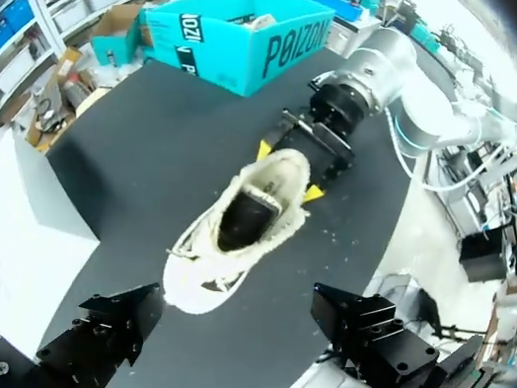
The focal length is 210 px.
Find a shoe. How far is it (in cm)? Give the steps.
Pixel: (257, 213)
Edge pixels: (212, 206), (262, 256)
Span in pixels = sqrt((262 - 212)^2 + (256 - 206)^2) = 71 px
Actual span ≈ 7.2 cm
Distance from the camera = focal length * actual span / span in pixels = 210 * 7.2 / 71 = 21.3 cm
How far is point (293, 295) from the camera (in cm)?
27.9
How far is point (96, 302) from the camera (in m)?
0.067
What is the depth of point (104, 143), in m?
0.328
